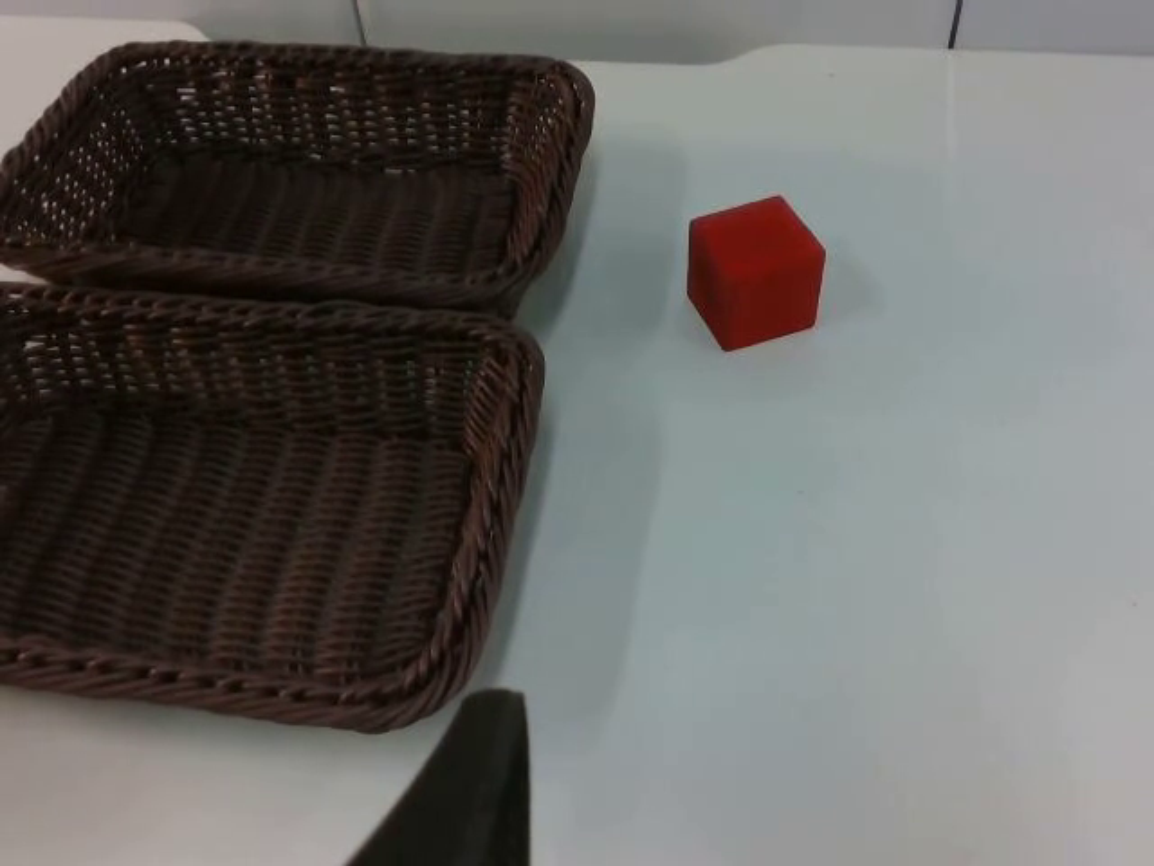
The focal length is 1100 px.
the red cube width, estimated: 7.3 centimeters.
the table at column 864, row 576 depth: 45.1 centimeters.
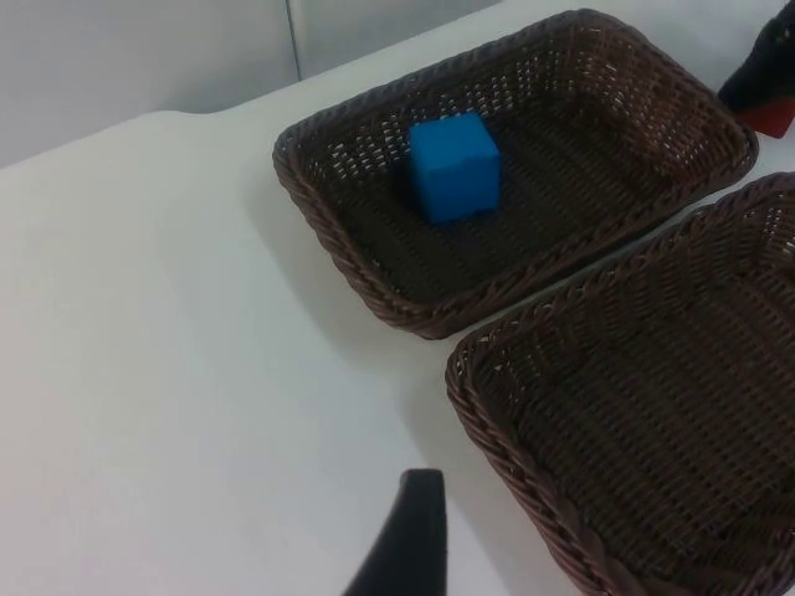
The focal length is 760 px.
the blue cube width, estimated: 6.1 centimeters.
the blue cube depth: 50.3 centimeters.
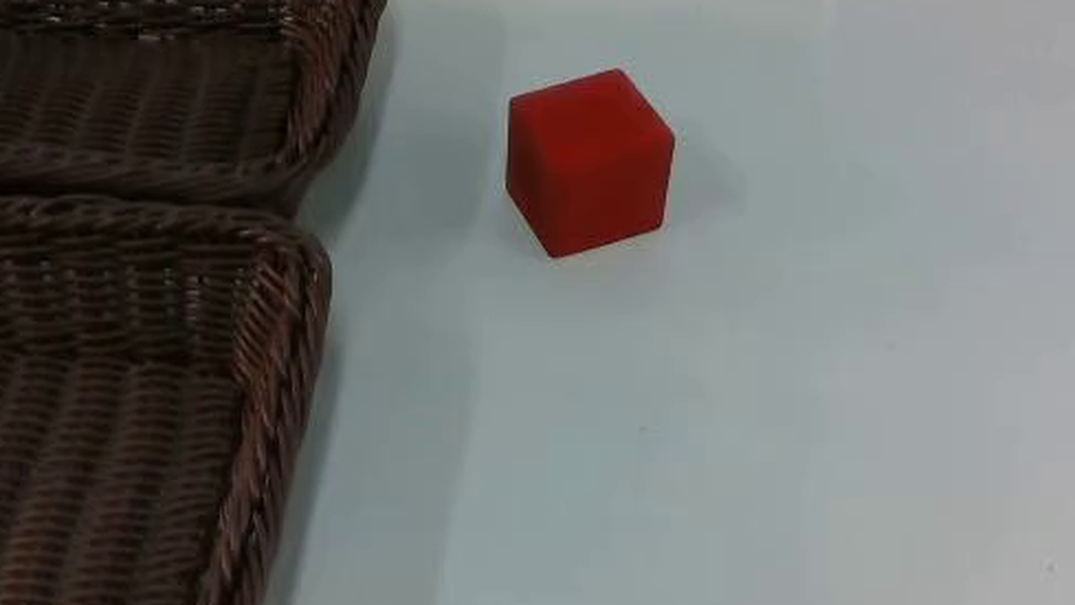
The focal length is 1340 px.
the red cube depth: 51.0 centimeters.
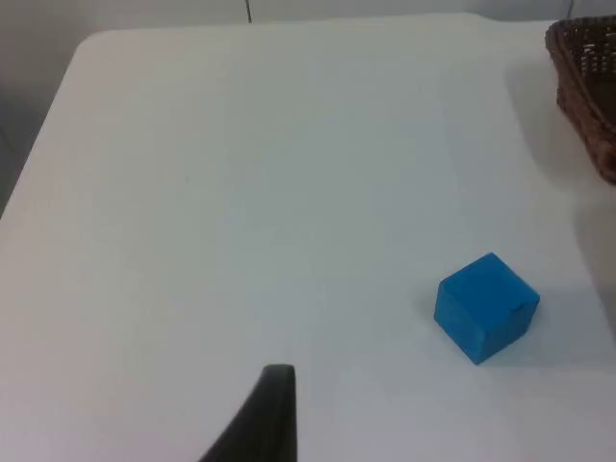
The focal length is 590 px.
the blue cube depth: 40.2 centimeters.
